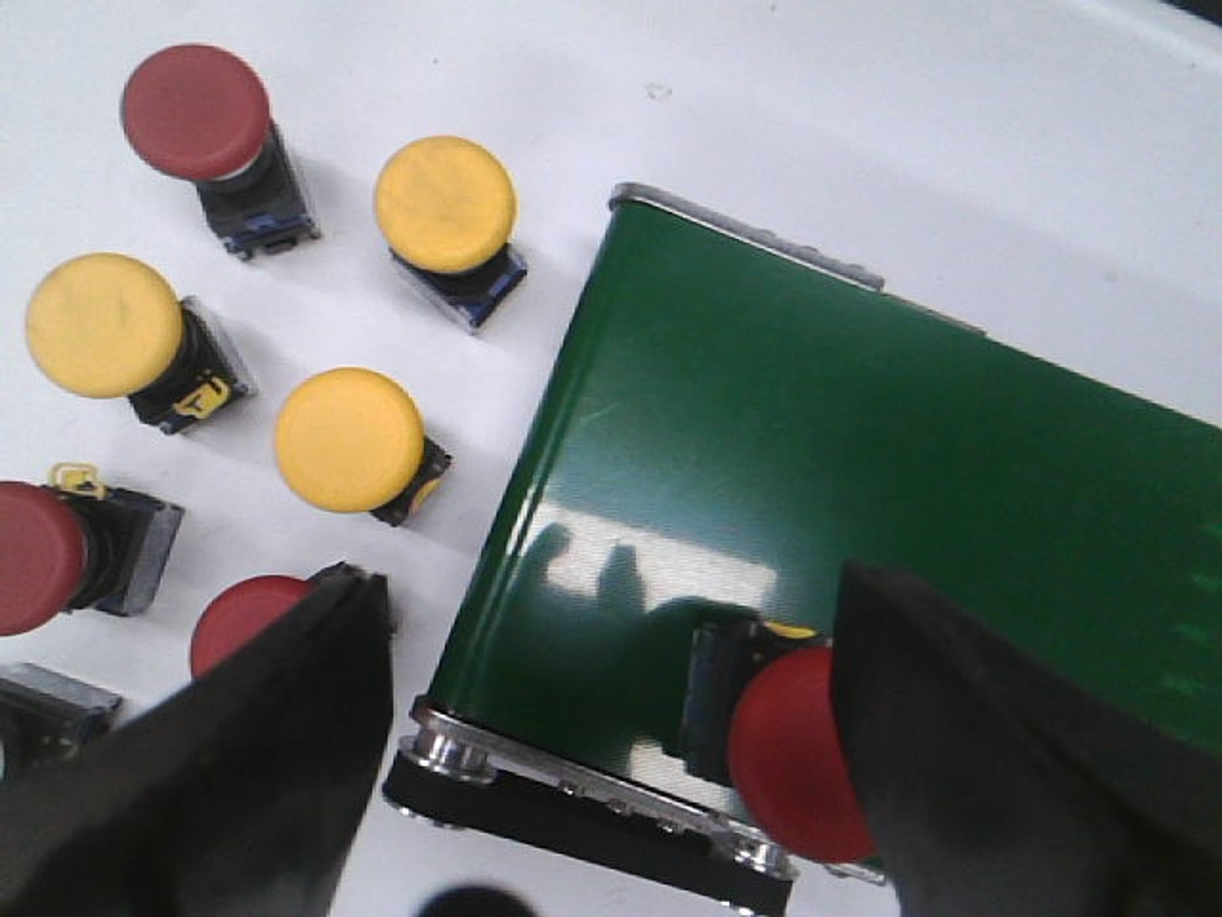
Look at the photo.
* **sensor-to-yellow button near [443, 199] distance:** 0.255 m.
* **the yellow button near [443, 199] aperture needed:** 0.038 m.
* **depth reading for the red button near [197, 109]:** 0.253 m.
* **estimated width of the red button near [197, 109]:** 0.037 m.
